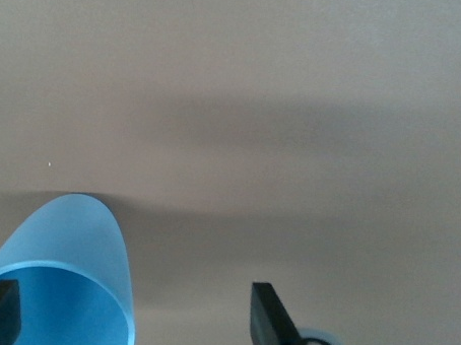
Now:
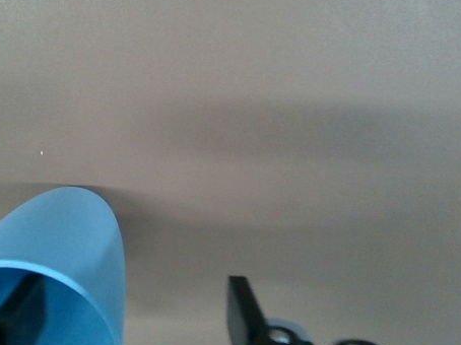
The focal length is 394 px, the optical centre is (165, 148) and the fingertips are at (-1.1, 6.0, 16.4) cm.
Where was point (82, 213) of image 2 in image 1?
[90, 217]
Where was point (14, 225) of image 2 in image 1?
[33, 230]
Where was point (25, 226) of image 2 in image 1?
[43, 231]
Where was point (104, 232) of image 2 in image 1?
[112, 235]
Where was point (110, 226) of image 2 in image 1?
[116, 229]
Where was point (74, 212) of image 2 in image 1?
[82, 216]
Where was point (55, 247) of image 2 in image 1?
[72, 246]
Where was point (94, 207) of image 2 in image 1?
[100, 212]
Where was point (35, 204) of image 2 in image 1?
[46, 211]
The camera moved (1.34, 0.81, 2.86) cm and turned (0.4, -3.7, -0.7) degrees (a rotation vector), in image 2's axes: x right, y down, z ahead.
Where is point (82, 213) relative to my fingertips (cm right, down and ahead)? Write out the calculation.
Match in image 1: (90, 217)
Lens distortion: small
Without the rotation = (90, 217) rotated by (-0.4, 3.7, 0.7) degrees = (115, 218)
Shift in x = 115 - 82 = 33 px
Pixels from centre = 115 - 165 = -50 px
Depth = (focal length * move right - pixels from centre * move ahead) / shift = (394 * 1.34 - (-50) * 2.86) / 33 = (527.96 - (-143)) / 33 = 670.96 / 33 = 20.3 cm
Right of the camera = (x - centre x) * depth / focal length = (82 - 165) * 20.3 / 394 = -4.3 cm
Down from the camera = (y - centre y) * depth / focal length = (213 - 148) * 20.3 / 394 = 3.3 cm
From the fingertips = (right, down, depth) - fingertips = (-4.3, 3.3, 20.3) - (-1.1, 6.0, 16.4) = (-3.2, -2.7, 3.9) cm
Is that point where the fingertips would close? no
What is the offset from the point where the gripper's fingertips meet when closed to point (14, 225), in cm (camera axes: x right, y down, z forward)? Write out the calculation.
Match in image 1: (33, 230)
Lens distortion: small
Without the rotation = (33, 230) rotated by (-0.4, 3.7, 0.7) degrees = (60, 230)
Shift in x = 60 - 14 = 46 px
Pixels from centre = 60 - 165 = -105 px
Depth = (focal length * move right - pixels from centre * move ahead) / shift = (394 * 1.34 - (-105) * 2.86) / 46 = (527.96 - (-300.3)) / 46 = 828.26 / 46 = 18.0 cm
Right of the camera = (x - centre x) * depth / focal length = (14 - 165) * 18.0 / 394 = -6.9 cm
Down from the camera = (y - centre y) * depth / focal length = (225 - 148) * 18.0 / 394 = 3.5 cm
From the fingertips = (right, down, depth) - fingertips = (-6.9, 3.5, 18.0) - (-1.1, 6.0, 16.4) = (-5.8, -2.5, 1.6) cm
Is that point where the fingertips would close? no
